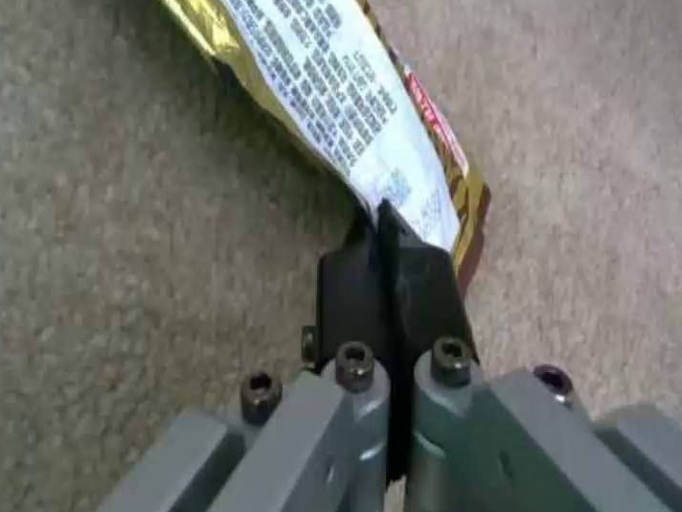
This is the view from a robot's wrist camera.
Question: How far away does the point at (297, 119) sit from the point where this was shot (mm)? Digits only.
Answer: 115

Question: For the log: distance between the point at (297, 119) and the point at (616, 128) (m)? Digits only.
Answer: 0.167

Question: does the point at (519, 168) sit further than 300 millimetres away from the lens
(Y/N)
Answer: N

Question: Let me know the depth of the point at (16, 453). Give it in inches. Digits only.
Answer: 3.6

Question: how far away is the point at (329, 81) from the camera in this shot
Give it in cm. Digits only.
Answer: 11.6

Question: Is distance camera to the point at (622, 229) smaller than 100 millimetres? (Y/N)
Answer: N

